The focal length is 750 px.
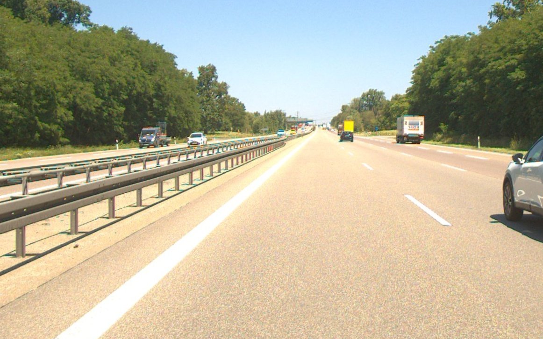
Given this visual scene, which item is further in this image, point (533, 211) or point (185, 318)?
point (533, 211)

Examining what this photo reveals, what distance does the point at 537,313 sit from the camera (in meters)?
6.36

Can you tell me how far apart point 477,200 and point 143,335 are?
40.4 feet

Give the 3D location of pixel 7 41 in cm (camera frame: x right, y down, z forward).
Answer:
(-2370, -1105, 6980)

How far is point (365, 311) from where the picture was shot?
21.6 ft

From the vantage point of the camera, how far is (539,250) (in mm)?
9735

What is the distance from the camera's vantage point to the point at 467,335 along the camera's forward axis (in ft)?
18.8

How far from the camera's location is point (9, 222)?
8.03 meters

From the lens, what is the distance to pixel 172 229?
38.7 feet

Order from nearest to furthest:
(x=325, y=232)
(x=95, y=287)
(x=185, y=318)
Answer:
(x=185, y=318)
(x=95, y=287)
(x=325, y=232)

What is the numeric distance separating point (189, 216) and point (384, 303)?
7.33 m

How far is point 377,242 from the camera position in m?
10.4

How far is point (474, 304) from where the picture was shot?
264 inches

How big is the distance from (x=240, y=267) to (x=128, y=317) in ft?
7.89

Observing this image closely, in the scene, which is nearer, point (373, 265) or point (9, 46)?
point (373, 265)

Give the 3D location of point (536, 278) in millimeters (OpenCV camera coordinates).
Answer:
(2777, 1099, 7798)

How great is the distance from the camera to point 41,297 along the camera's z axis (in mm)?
7207

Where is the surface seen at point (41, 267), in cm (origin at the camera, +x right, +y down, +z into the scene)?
(-254, 103, 871)

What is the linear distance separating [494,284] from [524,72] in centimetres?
6384

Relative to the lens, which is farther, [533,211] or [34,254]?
[533,211]

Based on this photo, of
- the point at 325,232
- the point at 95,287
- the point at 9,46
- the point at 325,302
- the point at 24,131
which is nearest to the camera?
the point at 325,302

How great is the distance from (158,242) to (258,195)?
7.50 m

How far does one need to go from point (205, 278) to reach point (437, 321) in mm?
2775
